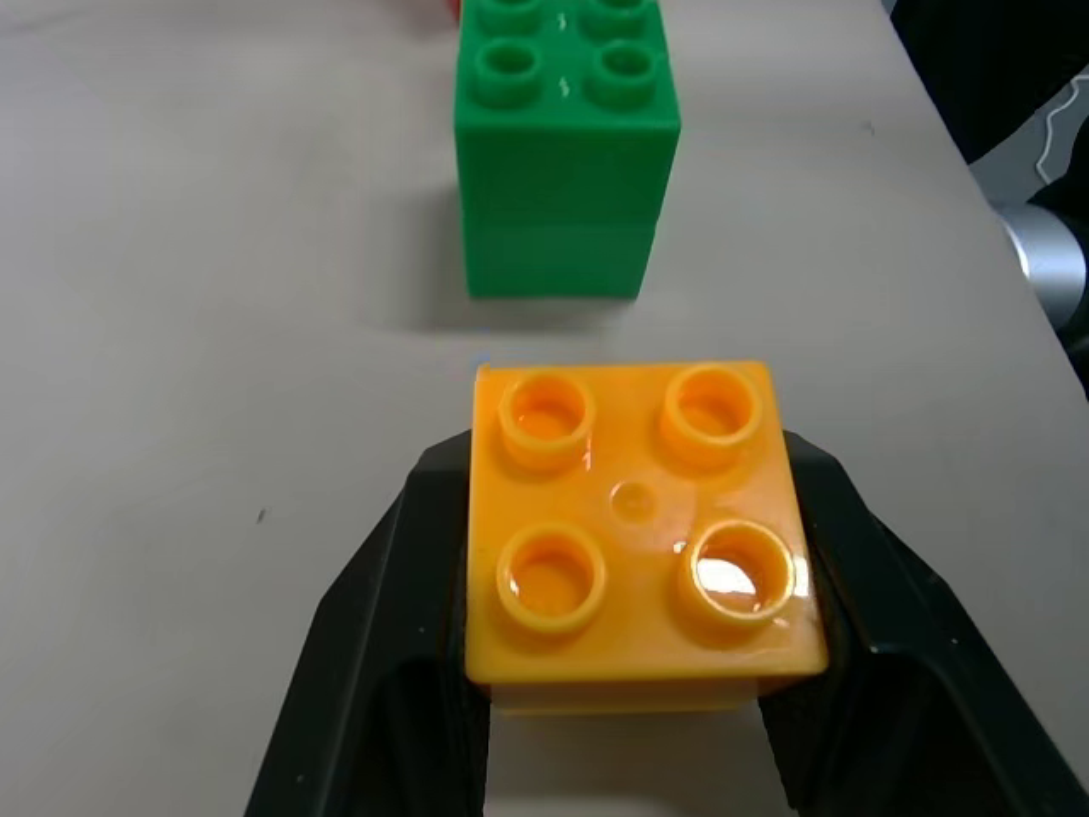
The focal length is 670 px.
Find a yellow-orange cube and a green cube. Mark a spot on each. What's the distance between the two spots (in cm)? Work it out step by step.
Yellow-orange cube: pixel (633, 526), depth ≈ 6.8 cm
Green cube: pixel (562, 148), depth ≈ 9.3 cm
Offset across the image ≈ 4.8 cm
Depth offset = 9.3 − 6.8 = 2.5 cm
Distance = √(offset across the image² + depth offset²) = √(4.8² + 2.5²) = 5.4 cm
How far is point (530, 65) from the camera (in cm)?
9.4
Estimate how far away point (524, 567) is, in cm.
6.6
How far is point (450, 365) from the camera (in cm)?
11.2
